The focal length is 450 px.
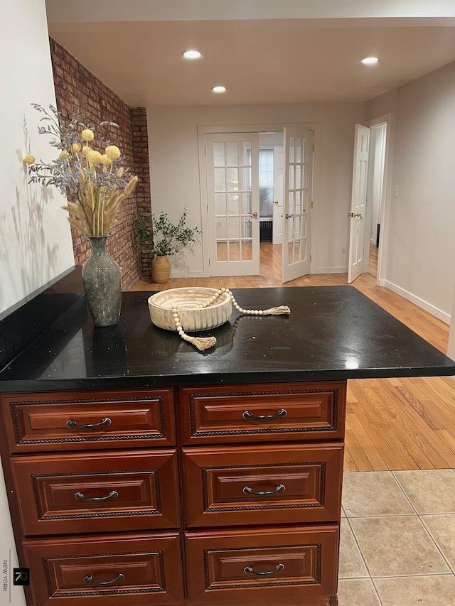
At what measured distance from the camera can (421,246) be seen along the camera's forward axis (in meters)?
4.63

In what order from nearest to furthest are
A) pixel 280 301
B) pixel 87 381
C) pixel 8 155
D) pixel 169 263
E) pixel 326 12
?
pixel 87 381
pixel 8 155
pixel 280 301
pixel 326 12
pixel 169 263

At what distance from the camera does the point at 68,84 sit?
133 inches

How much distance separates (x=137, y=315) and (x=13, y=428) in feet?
1.96

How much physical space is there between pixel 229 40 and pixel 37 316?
261cm

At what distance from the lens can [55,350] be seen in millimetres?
1319

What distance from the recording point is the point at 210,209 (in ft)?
20.5

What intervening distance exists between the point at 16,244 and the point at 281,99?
16.2 feet

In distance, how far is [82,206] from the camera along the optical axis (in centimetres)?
141

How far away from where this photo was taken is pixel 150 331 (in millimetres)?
1461

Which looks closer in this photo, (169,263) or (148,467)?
(148,467)

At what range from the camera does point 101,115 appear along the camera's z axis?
433 centimetres

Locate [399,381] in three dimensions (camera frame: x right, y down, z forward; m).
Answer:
(1.20, 0.55, 3.11)

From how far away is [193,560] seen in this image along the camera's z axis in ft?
4.28

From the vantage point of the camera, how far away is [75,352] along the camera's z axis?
1297 millimetres

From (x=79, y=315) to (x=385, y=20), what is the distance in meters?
2.39

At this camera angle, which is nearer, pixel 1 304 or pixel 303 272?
pixel 1 304

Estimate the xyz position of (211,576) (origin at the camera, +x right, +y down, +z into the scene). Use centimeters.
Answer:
(-5, 81, 132)

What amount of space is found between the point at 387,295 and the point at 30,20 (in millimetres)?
4524

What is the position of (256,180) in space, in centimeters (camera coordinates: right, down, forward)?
(40, -168, 614)

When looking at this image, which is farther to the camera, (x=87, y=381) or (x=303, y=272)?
(x=303, y=272)

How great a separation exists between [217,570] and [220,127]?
221 inches

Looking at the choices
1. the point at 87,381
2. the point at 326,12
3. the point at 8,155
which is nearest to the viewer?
the point at 87,381
